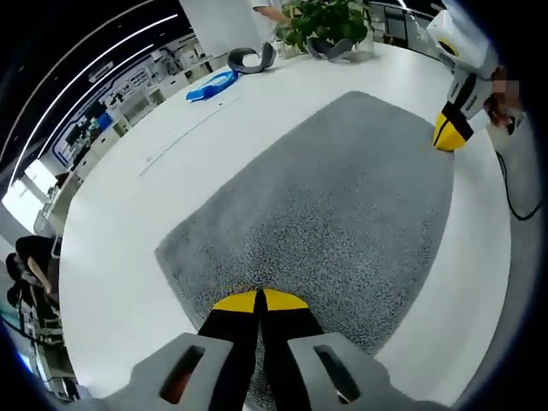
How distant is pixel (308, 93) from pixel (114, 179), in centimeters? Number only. 50.3
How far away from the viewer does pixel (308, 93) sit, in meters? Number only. 0.287
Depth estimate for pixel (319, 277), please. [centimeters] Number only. 10.9
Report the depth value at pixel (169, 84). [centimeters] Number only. 179.5
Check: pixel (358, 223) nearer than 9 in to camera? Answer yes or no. yes
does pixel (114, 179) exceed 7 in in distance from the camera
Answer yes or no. yes
